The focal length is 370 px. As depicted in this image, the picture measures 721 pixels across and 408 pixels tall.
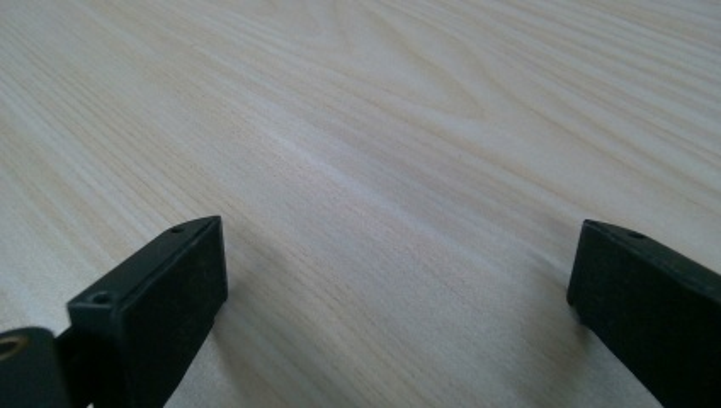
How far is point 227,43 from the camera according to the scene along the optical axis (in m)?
0.14

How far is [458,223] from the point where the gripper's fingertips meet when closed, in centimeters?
2.1

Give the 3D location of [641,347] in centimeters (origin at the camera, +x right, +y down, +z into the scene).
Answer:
(5.4, 2.7, 7.0)

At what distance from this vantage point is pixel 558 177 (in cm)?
11.5

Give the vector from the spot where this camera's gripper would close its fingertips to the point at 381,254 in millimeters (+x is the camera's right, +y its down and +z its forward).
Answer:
(-3, 6, -7)

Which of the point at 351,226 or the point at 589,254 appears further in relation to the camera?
the point at 351,226

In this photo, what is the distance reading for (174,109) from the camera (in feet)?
0.42

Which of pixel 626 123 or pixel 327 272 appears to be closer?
pixel 327 272

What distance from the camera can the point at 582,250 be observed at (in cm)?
8.3

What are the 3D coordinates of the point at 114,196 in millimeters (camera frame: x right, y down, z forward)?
(-76, -3, 114)

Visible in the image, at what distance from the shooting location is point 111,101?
0.431 feet

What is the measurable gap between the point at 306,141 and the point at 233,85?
0.124ft

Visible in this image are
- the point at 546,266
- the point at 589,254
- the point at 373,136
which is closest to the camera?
the point at 589,254

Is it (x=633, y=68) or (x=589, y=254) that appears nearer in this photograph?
(x=589, y=254)

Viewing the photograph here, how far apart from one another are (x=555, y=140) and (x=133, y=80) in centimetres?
15.1

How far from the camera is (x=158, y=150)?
0.12 metres

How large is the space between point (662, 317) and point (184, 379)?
10.3 cm

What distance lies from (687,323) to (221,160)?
0.394 feet

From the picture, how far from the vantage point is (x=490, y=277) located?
0.332 feet

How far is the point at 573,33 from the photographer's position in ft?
0.47

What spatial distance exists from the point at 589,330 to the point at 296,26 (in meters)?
0.14

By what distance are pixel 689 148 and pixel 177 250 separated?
0.496 feet

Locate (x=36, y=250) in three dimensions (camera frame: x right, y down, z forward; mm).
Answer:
(-94, 13, 107)

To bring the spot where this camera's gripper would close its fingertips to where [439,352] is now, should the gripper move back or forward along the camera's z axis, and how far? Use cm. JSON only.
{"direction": "back", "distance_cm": 1.9}

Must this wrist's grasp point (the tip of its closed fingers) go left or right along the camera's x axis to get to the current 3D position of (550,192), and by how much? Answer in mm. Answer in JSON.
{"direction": "right", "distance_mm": 49}

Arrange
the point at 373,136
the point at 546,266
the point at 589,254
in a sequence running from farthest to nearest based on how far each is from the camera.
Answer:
1. the point at 373,136
2. the point at 546,266
3. the point at 589,254

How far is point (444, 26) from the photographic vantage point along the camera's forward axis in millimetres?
146
